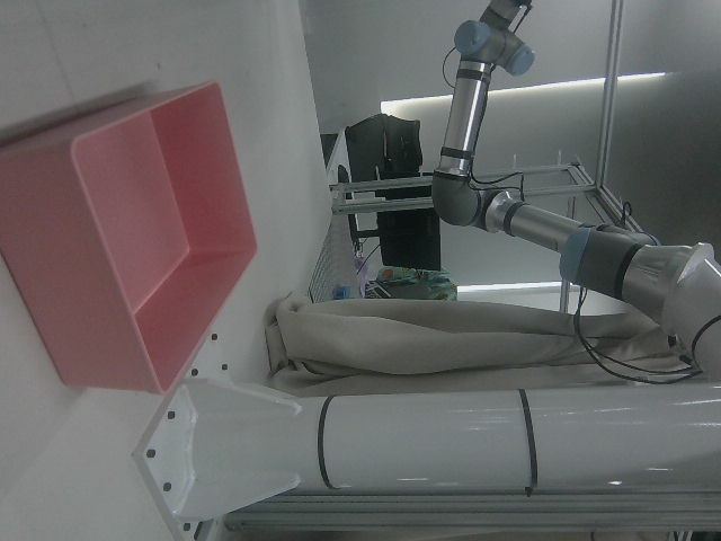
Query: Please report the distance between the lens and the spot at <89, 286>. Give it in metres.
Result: Around 0.427 metres.
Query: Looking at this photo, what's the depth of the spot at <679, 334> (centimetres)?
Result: Around 82.5 centimetres.
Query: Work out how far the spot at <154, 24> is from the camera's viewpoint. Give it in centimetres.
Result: Around 70.1 centimetres.
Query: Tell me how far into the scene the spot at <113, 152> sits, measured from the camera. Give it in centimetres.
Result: Around 58.8 centimetres.
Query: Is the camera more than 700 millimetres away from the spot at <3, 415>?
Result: No.
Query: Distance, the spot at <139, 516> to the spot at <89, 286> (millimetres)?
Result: Around 319 millimetres.
